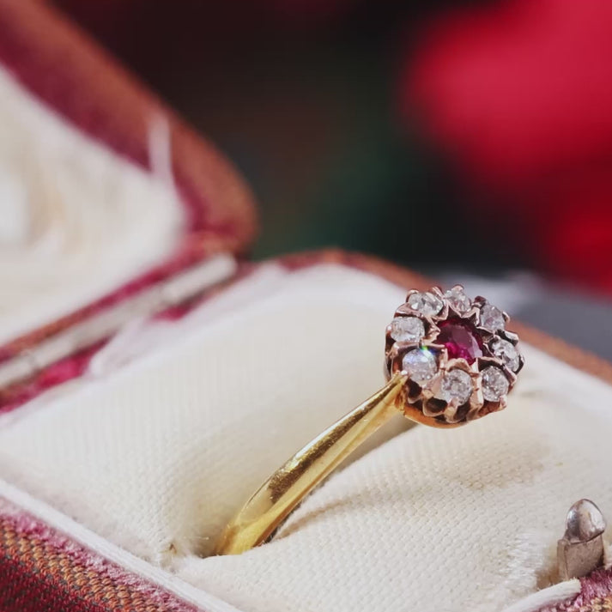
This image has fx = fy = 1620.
In this image, the depth of the ring is roughly 9 cm.
The ring shank appears at a camera distance of 9 cm.
The distance between the lens and the surface at (x=368, y=511) is 9 cm.
